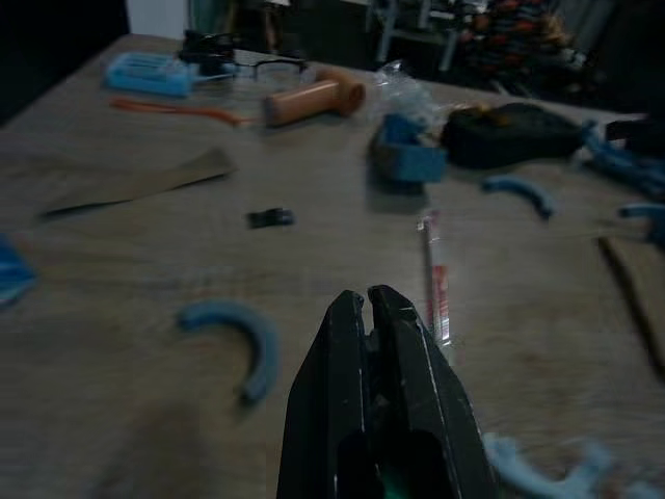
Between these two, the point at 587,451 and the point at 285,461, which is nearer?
the point at 285,461

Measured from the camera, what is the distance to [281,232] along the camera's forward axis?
30.9cm

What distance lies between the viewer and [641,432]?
9.04 inches

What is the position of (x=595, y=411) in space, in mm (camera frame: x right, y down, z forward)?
(144, 90, 235)

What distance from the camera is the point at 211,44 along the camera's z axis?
19.29 inches

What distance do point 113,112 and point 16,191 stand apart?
14.0 centimetres

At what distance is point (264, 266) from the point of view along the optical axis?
0.917 feet

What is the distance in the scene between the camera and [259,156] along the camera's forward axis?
15.17 inches

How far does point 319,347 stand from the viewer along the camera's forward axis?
86mm

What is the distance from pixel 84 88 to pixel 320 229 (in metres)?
0.304

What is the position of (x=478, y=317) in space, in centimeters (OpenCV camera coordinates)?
(9.2, 4.4, 27.6)

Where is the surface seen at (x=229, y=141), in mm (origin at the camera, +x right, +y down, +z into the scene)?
(-100, -100, 396)

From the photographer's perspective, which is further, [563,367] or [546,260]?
[546,260]

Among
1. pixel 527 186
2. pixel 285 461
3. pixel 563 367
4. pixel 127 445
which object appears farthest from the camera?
pixel 527 186

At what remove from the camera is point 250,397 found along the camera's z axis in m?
0.204

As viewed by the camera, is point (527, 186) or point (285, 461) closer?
point (285, 461)

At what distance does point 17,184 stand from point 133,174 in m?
0.076

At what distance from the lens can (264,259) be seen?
28.5 centimetres

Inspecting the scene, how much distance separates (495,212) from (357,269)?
0.163 metres

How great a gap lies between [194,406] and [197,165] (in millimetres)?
217

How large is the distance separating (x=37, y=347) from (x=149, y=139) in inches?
8.73

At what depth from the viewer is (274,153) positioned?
0.393m

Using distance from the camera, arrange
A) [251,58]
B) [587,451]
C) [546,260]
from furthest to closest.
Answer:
1. [251,58]
2. [546,260]
3. [587,451]
